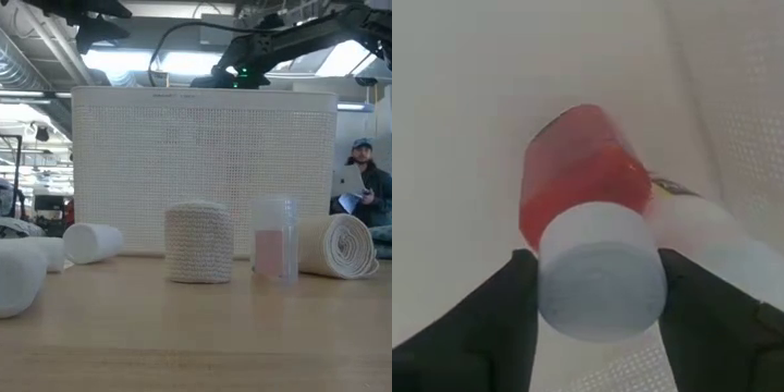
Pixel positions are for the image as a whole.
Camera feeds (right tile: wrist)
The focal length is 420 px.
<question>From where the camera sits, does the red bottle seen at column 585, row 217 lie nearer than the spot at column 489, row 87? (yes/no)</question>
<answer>Yes</answer>
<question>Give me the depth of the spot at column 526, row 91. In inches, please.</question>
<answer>Somewhere near 7.3 inches.</answer>
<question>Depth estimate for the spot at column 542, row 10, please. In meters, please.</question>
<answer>0.179 meters.</answer>
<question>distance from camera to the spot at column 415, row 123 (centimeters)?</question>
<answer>Its depth is about 18.0 centimeters.</answer>
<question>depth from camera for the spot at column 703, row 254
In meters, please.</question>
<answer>I'd estimate 0.124 meters.</answer>
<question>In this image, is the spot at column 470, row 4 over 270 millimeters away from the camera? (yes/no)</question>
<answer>No</answer>
